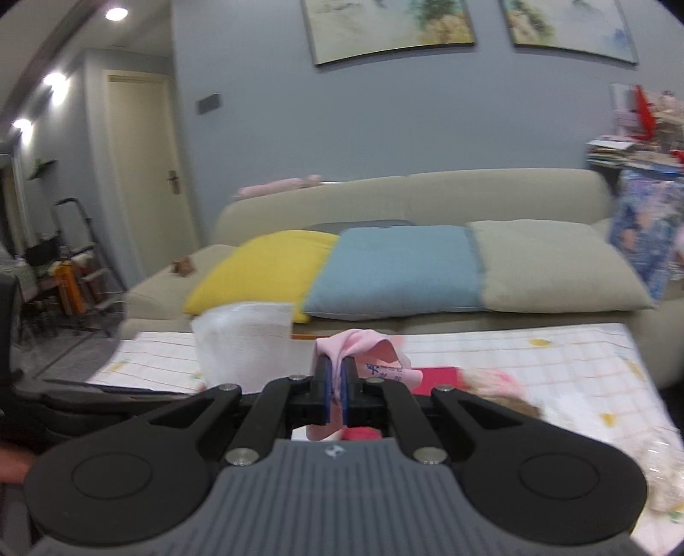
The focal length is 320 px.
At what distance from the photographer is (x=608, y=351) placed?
443 millimetres

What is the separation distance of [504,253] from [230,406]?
2.481 feet

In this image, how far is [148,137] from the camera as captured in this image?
234.8cm

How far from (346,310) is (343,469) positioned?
67.8 centimetres

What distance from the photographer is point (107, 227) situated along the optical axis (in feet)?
6.67

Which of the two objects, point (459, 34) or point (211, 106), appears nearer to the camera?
point (459, 34)

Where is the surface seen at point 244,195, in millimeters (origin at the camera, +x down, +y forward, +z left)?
(-503, 1631, 503)

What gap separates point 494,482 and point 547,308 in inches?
26.57

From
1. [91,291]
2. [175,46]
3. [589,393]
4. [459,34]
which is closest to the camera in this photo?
[589,393]

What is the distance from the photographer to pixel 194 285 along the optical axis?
1116mm

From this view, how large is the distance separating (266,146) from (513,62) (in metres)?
1.34

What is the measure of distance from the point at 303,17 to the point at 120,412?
6.008 ft

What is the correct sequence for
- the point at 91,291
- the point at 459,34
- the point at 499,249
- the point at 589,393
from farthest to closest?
1. the point at 91,291
2. the point at 459,34
3. the point at 499,249
4. the point at 589,393

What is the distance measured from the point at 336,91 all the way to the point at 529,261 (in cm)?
123.1

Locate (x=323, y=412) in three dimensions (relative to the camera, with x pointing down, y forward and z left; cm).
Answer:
(3.6, 8.7, 0.4)

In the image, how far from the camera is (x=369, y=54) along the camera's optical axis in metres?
1.22

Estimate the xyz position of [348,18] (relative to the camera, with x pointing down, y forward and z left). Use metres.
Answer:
(-1.319, 1.150, -0.052)

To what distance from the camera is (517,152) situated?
1228 millimetres

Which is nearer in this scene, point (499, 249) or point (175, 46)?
point (499, 249)

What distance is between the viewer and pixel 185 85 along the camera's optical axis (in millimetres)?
1511

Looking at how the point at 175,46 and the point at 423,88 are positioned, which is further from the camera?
the point at 175,46

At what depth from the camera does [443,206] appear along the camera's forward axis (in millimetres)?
1247

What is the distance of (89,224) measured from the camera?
2.08 metres
